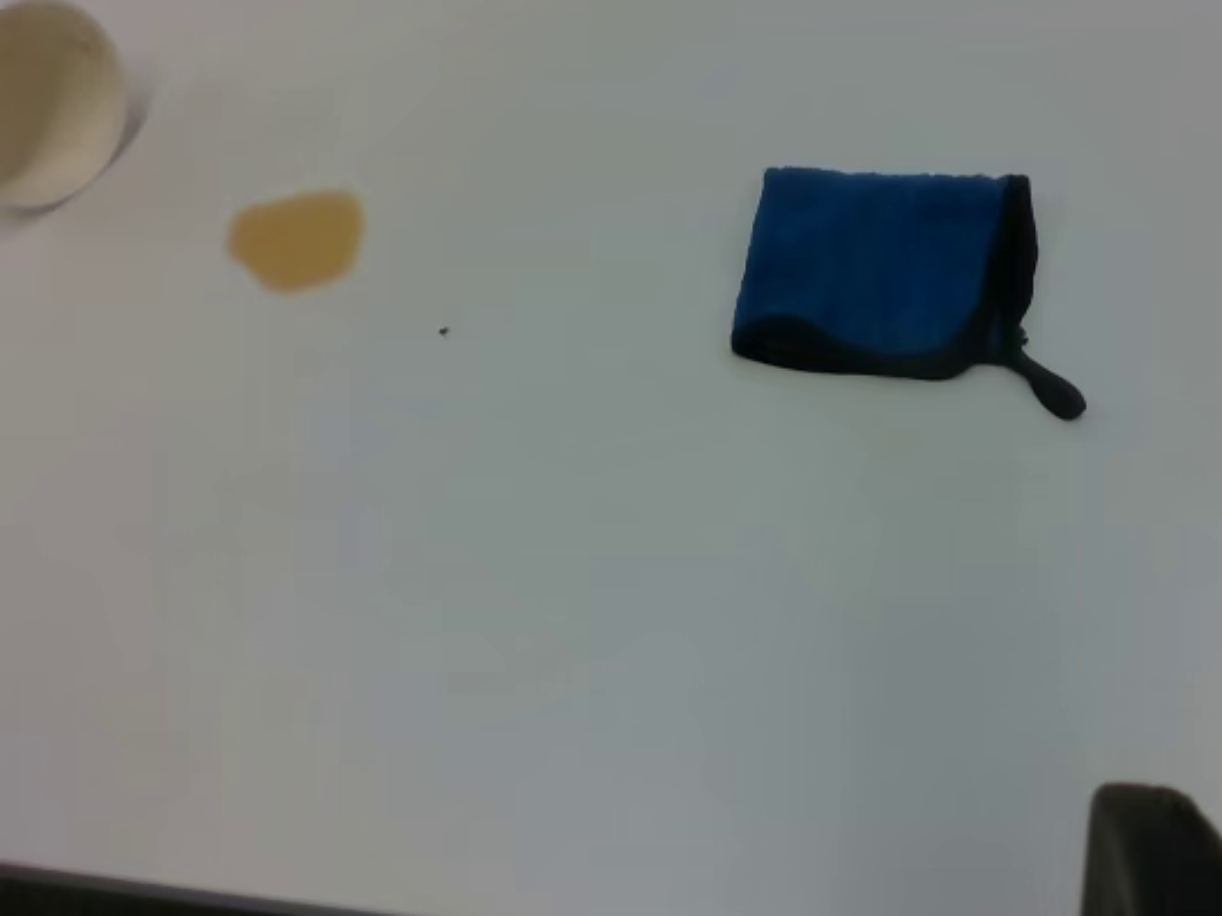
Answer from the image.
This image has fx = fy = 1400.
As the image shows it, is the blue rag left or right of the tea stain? right
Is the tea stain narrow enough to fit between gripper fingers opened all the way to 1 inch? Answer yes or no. no
